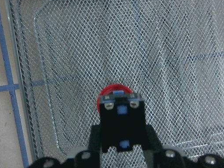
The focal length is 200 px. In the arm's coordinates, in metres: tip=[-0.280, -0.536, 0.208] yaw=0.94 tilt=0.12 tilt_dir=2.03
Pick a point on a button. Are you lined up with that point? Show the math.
Button: at (119, 112)
Going straight down, the gripper lands at: (121, 137)
Offset right in the picture ≈ -0.004 m
Offset up in the picture ≈ 0.027 m
Picture right, in the arm's axes = (cos(yaw), sin(yaw)) = (cos(0.94), sin(0.94)) = (0.590, 0.808)
Picture up, in the arm's axes = (-sin(yaw), cos(yaw)) = (-0.808, 0.590)
Move = offset right × picture right + offset up × picture up = -0.004 × (0.590, 0.808) + 0.027 × (-0.808, 0.590) = (-0.024, 0.013) m
Target = tip + move = (-0.280, -0.536) + (-0.024, 0.013) = (-0.304, -0.523) m
Distance to move = √((-0.024)² + 0.013²) = 0.027 m
Lined up (within 0.02 m)? 0.027 ≥ 0.02, so no
